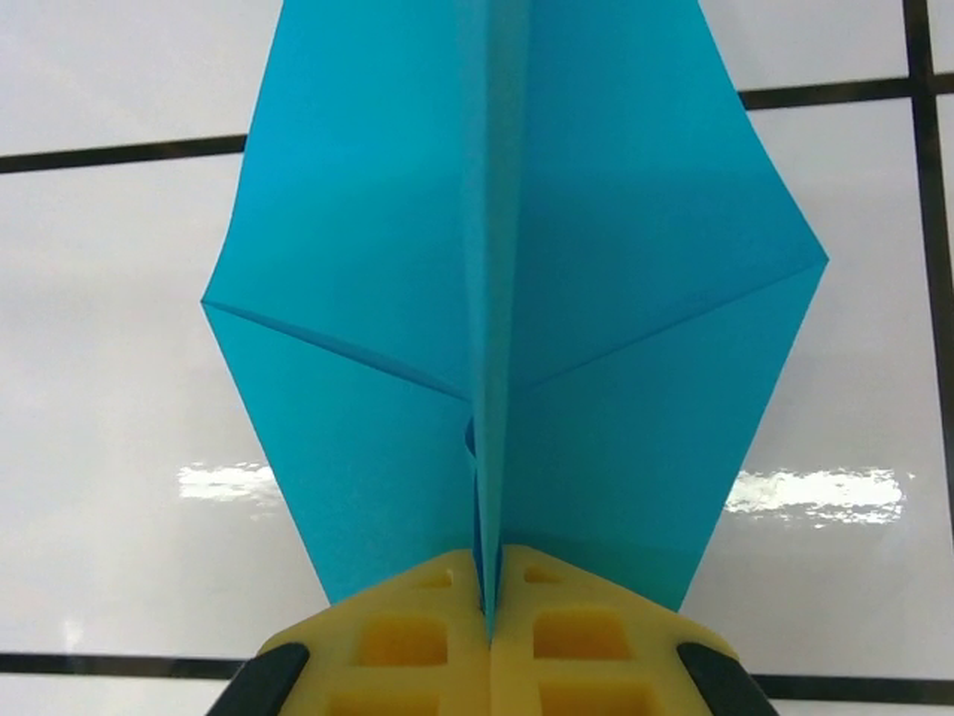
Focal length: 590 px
How much should the end effector move right or left, up or down, and forward or back to get to the slim cyan-blue paper plane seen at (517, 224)? Answer in a sentence. Answer: You'd move 0.2 in right, 1.9 in up and 1.2 in forward.
